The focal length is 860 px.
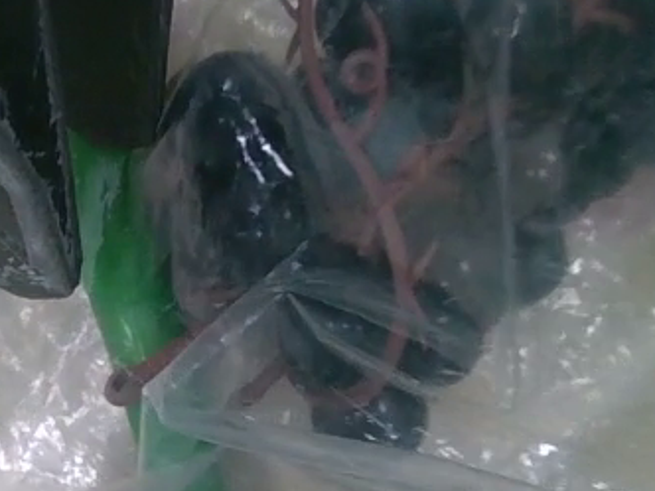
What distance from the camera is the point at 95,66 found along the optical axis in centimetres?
11.6

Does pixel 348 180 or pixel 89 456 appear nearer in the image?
pixel 348 180

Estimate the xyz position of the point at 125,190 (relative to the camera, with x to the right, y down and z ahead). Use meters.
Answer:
(-0.033, -0.009, 0.136)

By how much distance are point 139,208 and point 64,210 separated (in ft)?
0.140

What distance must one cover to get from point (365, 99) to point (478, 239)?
27mm

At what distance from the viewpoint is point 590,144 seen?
13.7cm

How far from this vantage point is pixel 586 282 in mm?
155

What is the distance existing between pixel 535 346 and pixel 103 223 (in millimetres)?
76

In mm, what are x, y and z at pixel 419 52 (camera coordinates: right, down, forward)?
(13, -28, 131)

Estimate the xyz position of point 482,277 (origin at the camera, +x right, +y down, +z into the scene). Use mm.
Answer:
(23, 5, 136)

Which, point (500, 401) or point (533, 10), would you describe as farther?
point (500, 401)

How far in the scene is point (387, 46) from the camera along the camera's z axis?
130 mm

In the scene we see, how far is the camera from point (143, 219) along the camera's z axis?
0.442 feet

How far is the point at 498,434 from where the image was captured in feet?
0.507

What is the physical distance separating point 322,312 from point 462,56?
4.3 centimetres

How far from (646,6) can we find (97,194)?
8.7cm

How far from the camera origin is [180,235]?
0.433ft

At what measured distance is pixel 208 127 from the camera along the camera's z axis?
128 millimetres

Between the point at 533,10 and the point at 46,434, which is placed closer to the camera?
the point at 533,10

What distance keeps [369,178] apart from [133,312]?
43 mm

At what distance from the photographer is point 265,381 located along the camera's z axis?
0.133 m
